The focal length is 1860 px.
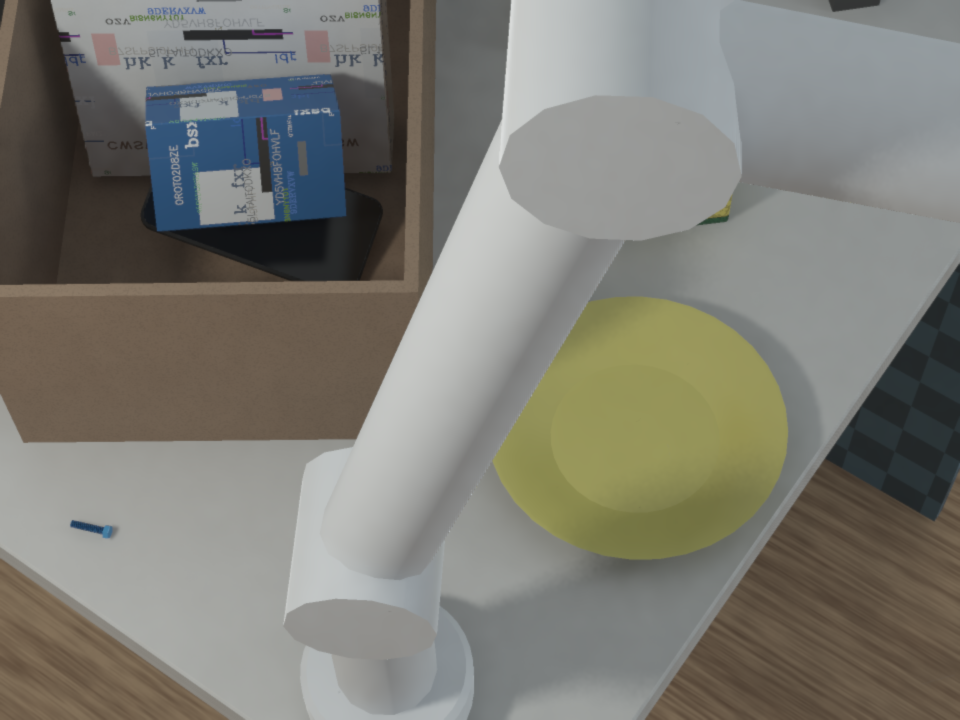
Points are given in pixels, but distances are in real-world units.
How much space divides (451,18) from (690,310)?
314mm

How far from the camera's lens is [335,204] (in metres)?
1.172

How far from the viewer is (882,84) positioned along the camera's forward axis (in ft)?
1.931

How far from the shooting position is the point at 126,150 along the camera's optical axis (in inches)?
49.78

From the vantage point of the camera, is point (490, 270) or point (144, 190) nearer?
point (490, 270)

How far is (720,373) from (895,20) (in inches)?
13.35

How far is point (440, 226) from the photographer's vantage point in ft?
4.172

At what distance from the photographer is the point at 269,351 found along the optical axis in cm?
109.5

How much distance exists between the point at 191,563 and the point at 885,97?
2.189ft

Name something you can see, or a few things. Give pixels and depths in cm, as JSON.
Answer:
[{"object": "bolt", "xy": [93, 528], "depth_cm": 115.2}]

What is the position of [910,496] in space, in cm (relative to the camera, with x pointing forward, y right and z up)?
(217.3, 50.2, -15.9)

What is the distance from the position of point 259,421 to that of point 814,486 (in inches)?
46.30

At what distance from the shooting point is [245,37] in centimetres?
119.2

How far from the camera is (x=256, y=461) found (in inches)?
46.46

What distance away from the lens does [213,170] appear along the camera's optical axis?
1149mm

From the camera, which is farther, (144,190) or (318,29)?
(144,190)

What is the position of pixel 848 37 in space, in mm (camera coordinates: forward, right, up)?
(594, 117, 103)
